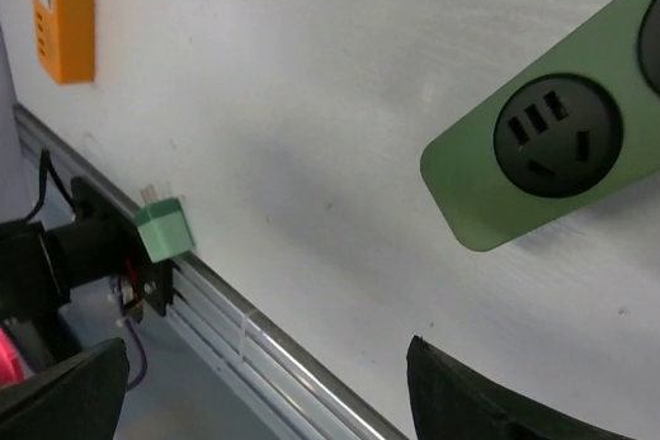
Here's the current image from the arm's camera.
1. Counting pixel columns from the left edge, does the yellow plug sit in a higher-numbered column than the green power strip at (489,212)?
No
2. If I widen the canvas only on the side where the green power strip lies relative to the gripper, do I extend the right or left edge?
Right
3. To drag a selection box from the center of the green power strip to the center of the yellow plug in top-origin pixel coordinates, would the y displacement be positive or negative?
Negative
